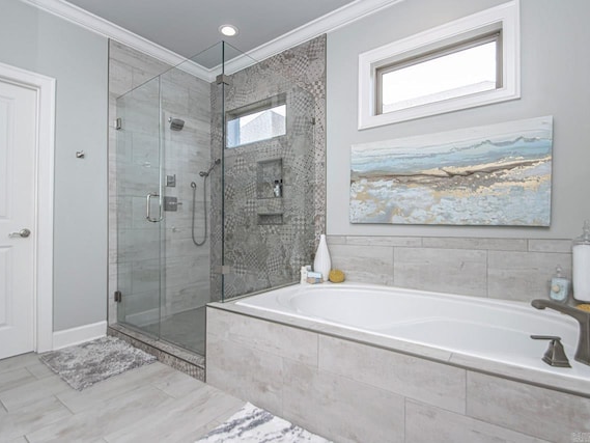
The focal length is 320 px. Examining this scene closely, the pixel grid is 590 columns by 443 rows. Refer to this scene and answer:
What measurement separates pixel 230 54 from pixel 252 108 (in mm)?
400

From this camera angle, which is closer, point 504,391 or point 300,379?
point 504,391

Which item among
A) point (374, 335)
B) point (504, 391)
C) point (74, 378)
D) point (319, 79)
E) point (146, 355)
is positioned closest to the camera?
point (504, 391)

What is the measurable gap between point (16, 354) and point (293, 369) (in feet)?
7.33

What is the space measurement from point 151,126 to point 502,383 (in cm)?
289

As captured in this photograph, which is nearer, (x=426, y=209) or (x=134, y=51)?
(x=426, y=209)

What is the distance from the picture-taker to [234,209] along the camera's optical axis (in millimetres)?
2284

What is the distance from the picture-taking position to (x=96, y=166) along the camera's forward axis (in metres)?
2.76

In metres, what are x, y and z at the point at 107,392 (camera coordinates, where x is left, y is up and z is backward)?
(1.12, -1.02, -1.86)

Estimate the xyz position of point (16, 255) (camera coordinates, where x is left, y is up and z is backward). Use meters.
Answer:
(2.11, -0.26, -2.36)

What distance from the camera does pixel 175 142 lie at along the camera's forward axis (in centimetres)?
265

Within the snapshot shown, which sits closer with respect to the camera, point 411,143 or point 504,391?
point 504,391

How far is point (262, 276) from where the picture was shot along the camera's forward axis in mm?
2357

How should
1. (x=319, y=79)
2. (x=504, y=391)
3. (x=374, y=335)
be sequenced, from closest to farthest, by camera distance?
(x=504, y=391)
(x=374, y=335)
(x=319, y=79)

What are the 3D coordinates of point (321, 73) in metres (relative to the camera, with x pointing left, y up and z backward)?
(-0.24, 1.30, -2.78)

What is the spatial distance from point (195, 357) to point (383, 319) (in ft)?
4.33

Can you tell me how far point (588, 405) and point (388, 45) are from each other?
2.42 meters

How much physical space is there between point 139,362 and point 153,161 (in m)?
1.59

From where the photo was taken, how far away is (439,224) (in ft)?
7.27

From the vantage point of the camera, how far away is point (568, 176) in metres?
1.82

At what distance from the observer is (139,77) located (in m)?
3.08

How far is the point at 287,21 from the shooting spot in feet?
9.06

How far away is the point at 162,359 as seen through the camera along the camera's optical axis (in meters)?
2.28
